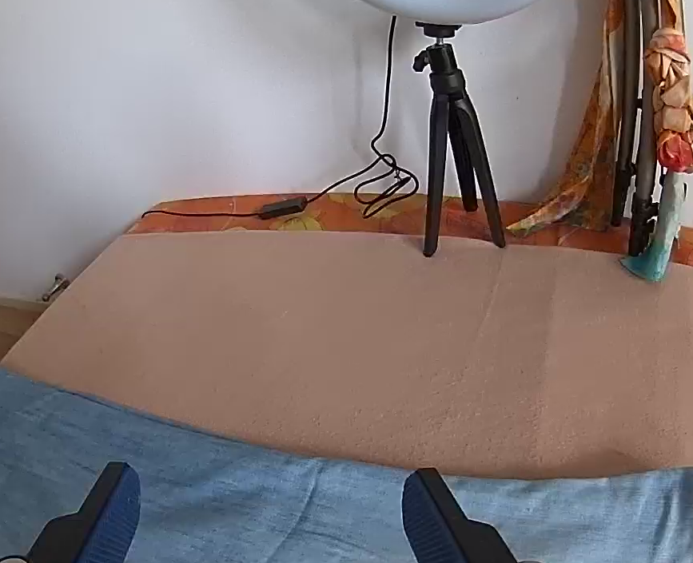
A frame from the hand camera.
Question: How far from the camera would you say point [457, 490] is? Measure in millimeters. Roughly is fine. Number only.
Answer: 284

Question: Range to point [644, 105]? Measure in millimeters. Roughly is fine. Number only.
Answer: 349

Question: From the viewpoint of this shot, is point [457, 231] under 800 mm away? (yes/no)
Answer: yes

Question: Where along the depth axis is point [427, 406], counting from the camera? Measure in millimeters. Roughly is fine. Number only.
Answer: 352

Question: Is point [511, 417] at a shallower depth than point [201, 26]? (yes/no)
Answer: yes

